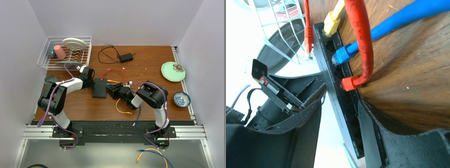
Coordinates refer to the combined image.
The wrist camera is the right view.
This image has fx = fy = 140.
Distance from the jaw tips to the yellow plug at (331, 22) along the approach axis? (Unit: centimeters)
3.7 cm.
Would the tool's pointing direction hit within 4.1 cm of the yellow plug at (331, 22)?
No.
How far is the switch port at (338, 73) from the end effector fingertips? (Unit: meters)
0.032 m.
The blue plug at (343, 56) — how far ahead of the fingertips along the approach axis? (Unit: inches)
0.8 in.
